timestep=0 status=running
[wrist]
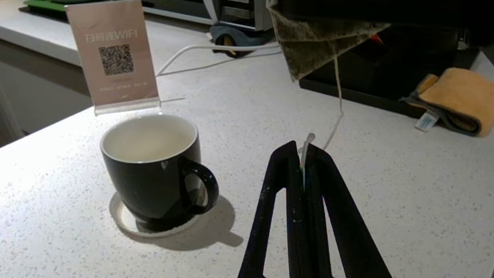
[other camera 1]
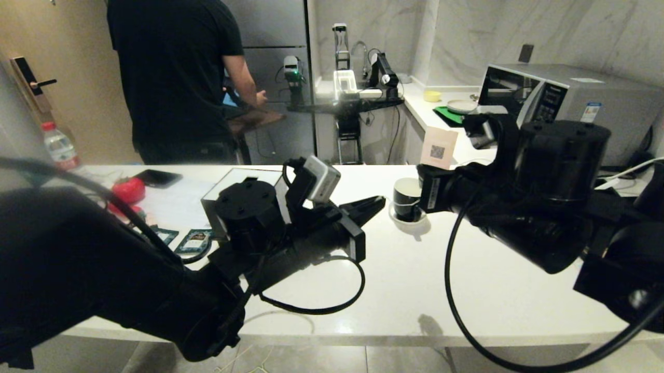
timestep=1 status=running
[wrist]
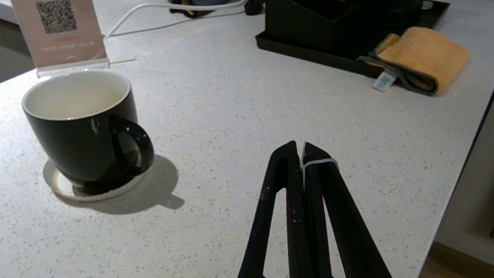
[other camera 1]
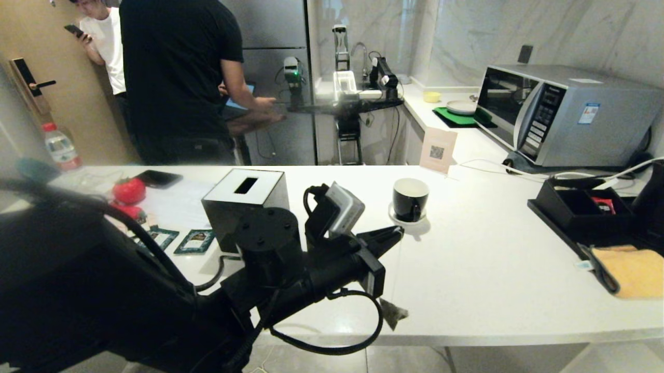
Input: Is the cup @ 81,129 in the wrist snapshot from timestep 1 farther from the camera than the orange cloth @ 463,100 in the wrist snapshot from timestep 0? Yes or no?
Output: no
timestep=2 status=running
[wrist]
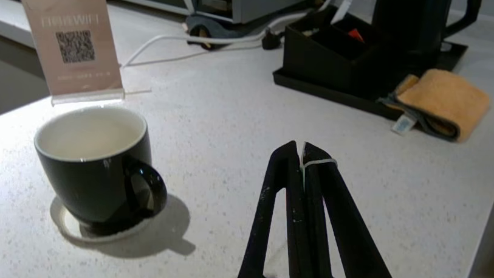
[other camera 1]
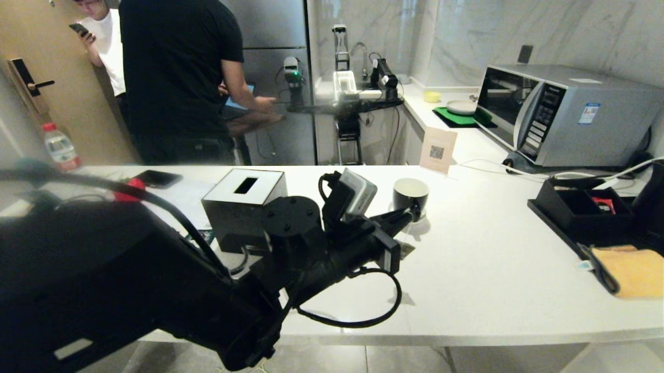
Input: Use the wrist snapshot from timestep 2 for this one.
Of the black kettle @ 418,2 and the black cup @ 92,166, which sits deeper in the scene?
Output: black kettle
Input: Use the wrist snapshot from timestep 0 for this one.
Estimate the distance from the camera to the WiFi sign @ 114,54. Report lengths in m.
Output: 0.573
